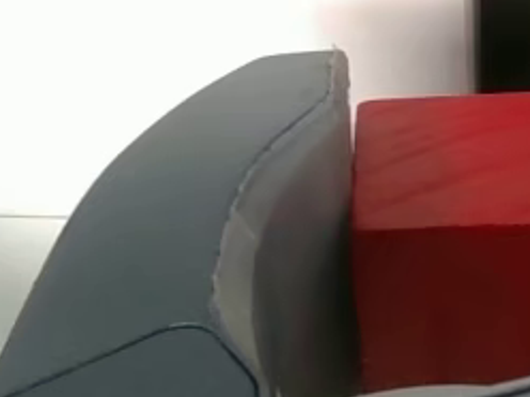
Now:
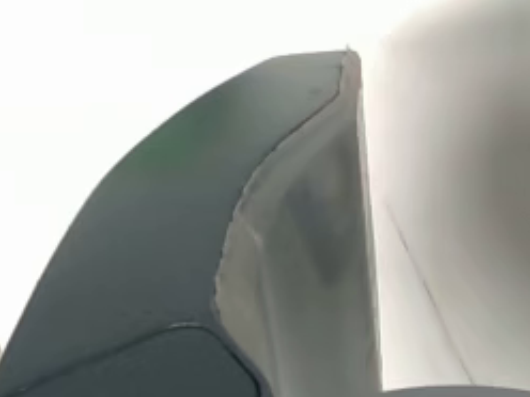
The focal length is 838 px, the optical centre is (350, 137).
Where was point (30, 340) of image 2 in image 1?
on the gripper
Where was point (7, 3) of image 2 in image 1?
out of view
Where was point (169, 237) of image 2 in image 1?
on the gripper
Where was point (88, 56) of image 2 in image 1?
out of view
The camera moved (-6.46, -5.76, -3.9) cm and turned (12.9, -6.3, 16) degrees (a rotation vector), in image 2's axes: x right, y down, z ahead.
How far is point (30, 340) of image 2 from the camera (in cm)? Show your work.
Same point in image 1: it moves with the camera, so can't triangulate
Estimated depth ≈ 7.6 cm
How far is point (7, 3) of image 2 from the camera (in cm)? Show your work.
Same point in image 1: out of view, so can't triangulate
Estimated depth ≈ 24.2 cm
